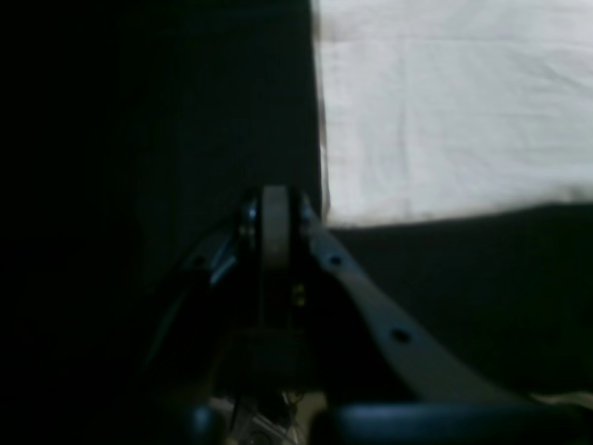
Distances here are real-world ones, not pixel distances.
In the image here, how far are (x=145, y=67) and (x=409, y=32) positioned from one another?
0.579 ft

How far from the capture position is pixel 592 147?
20.5cm

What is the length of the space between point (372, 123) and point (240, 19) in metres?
0.118

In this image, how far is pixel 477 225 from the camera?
0.195 metres

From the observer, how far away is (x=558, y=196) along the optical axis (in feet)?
0.651

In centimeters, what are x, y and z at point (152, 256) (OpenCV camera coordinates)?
(-8.5, 2.0, 19.1)

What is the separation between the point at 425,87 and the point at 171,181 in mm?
167

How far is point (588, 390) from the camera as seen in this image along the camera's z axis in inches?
6.95

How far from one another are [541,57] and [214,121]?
20.8 centimetres

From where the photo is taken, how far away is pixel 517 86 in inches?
8.47

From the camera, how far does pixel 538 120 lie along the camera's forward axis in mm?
210

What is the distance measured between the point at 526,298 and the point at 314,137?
0.145 meters

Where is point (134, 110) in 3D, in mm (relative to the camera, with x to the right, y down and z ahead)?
(-106, -73, 213)

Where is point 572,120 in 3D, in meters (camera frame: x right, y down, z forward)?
(0.162, -0.060, 0.210)

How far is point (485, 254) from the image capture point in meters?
0.191

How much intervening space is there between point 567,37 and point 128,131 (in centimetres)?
28.6

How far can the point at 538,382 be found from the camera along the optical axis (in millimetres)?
177

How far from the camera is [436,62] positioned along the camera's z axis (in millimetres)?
219
